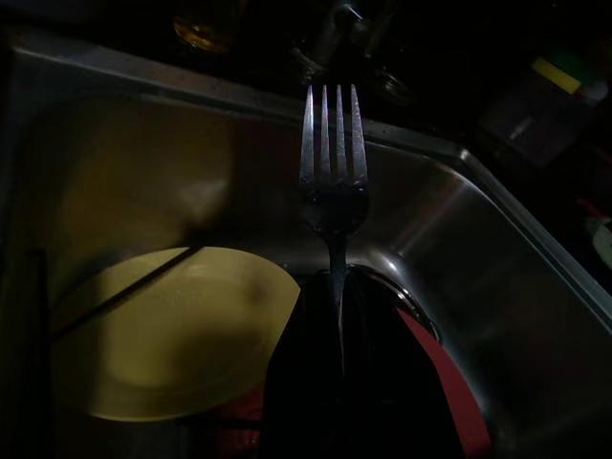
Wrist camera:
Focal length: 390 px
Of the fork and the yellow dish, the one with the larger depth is the yellow dish.
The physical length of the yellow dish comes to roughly 19.0 cm.
